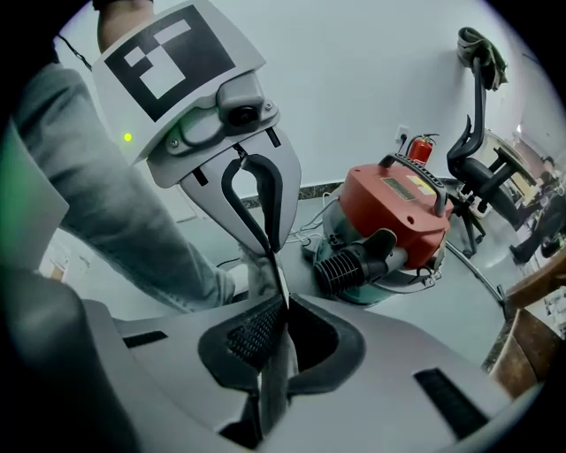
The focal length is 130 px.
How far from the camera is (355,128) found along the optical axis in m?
0.553

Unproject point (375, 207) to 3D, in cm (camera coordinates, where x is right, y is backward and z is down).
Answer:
(14.3, -18.5, -3.2)

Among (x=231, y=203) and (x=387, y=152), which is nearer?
(x=231, y=203)

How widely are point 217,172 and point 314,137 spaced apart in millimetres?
671

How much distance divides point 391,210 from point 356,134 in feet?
2.173

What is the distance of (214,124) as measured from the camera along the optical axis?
75 mm

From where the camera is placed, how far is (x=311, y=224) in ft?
2.376

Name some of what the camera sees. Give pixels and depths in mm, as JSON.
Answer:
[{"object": "red vacuum cleaner", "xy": [399, 218], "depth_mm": 158}]

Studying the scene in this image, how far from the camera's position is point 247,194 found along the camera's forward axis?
802 millimetres

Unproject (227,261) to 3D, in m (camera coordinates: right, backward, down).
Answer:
(-0.295, -0.653, 0.176)

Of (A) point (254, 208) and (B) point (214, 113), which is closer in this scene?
(B) point (214, 113)

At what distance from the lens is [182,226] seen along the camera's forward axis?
87.9 cm

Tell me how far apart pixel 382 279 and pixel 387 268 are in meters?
0.068

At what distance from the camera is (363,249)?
18.8 cm

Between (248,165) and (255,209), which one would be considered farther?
(255,209)

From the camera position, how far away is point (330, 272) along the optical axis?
0.178 metres

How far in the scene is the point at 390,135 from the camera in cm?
56.3

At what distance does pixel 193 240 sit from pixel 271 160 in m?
0.902
